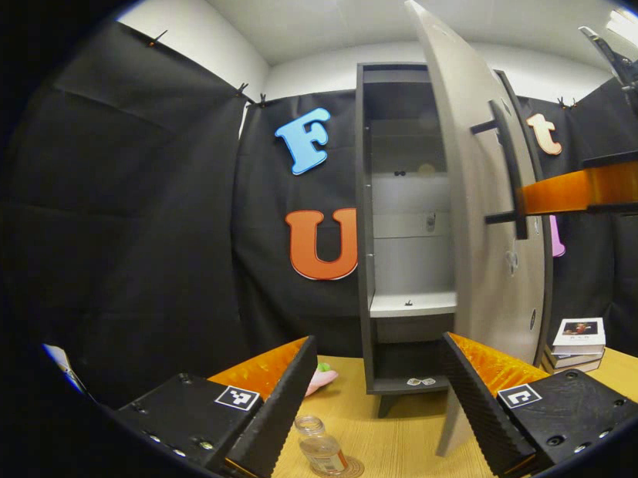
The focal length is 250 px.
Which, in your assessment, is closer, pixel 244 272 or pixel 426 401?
pixel 426 401

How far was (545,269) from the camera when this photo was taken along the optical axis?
32.2 cm

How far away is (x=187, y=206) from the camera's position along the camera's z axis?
2.673 ft

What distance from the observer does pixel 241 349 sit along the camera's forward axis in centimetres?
91.2

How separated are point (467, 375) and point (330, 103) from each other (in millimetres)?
1212

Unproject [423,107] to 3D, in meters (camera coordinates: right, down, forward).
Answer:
(0.271, -0.427, 0.560)

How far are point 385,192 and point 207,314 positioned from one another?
0.80 meters

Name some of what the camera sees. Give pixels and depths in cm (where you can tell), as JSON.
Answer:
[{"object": "round coaster", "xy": [347, 472]}, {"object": "grey cabinet", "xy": [386, 220], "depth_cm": 66.2}, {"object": "dark handle", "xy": [512, 168]}, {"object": "table", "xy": [401, 443]}, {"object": "small clear bottle", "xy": [322, 455]}]

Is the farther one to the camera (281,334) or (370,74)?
(281,334)

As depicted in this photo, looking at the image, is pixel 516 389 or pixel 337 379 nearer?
pixel 516 389

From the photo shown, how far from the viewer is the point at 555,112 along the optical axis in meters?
0.63

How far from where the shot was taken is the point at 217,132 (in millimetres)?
896

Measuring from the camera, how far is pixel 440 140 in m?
0.63

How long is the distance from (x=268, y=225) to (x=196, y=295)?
1.383 ft

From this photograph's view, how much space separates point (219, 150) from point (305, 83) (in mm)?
1046

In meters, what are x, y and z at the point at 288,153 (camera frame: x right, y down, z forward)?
(-0.146, -0.414, 1.009)

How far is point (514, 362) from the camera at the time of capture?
7.8cm

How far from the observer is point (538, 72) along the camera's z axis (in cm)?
72.2
